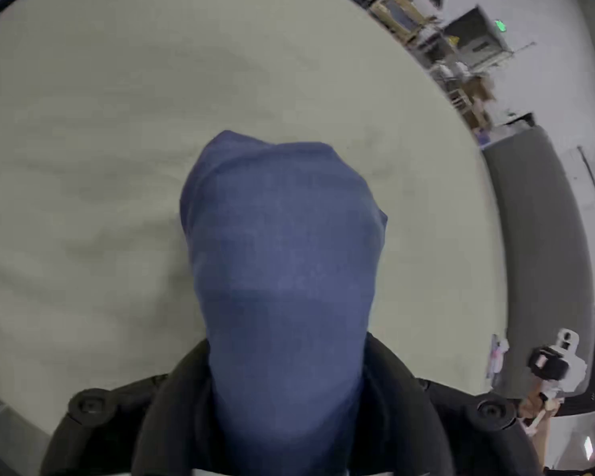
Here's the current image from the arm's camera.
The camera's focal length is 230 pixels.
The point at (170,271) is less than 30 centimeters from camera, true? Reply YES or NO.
YES
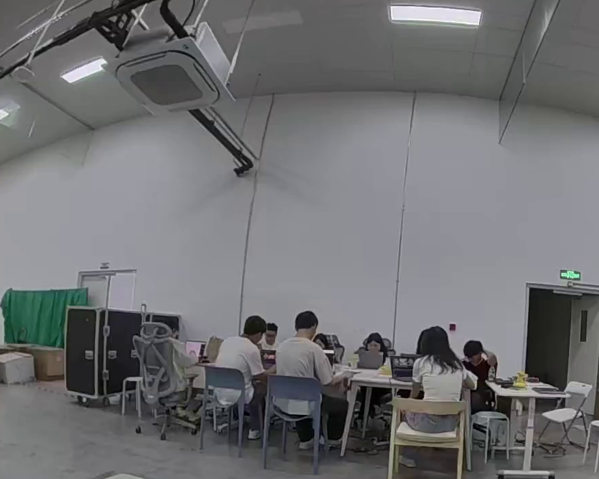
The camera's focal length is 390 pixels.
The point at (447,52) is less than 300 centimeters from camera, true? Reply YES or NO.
NO
